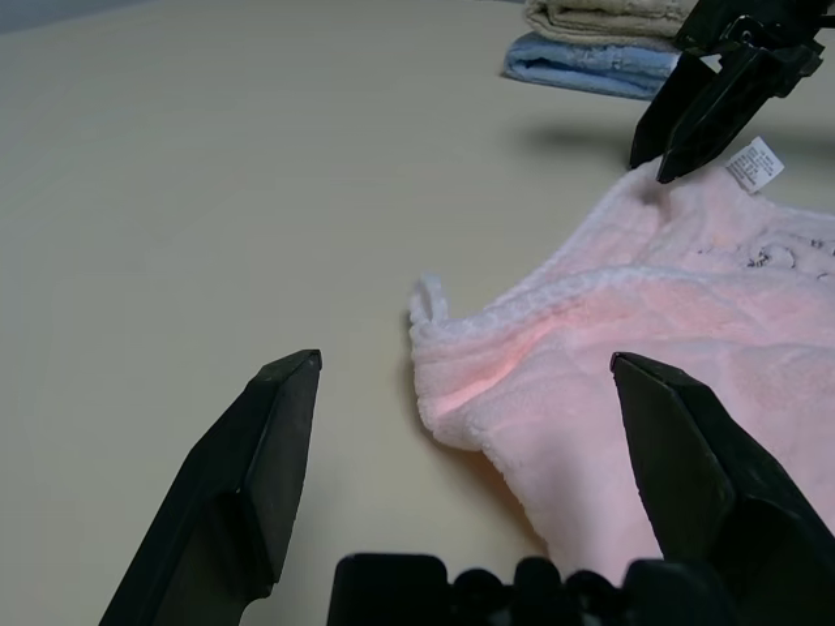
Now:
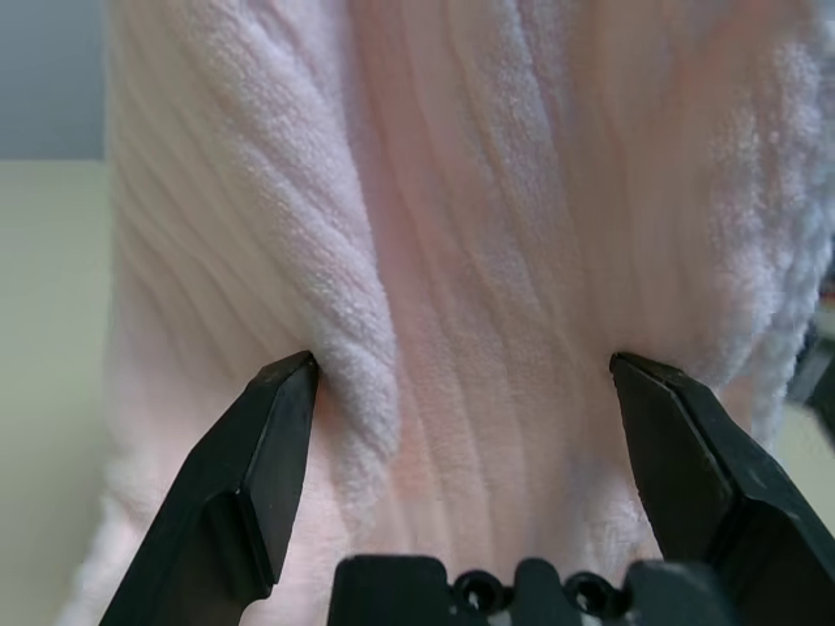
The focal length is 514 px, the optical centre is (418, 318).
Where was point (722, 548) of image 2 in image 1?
on the gripper
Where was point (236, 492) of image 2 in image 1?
on the gripper
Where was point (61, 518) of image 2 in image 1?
[314, 151]
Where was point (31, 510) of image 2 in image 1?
[296, 149]
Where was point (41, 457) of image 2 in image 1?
[288, 131]
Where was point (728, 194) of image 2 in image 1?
out of view
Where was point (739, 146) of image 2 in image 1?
out of view
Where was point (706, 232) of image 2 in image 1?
out of view
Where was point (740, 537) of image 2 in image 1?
on the gripper
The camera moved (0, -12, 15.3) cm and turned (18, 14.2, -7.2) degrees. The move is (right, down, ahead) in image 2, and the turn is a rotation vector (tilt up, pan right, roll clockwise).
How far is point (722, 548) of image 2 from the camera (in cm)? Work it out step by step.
In image 1: it moves with the camera, so can't triangulate
Estimated depth ~ 7.7 cm
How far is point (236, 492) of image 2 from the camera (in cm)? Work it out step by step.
In image 1: it moves with the camera, so can't triangulate
Estimated depth ~ 7.4 cm
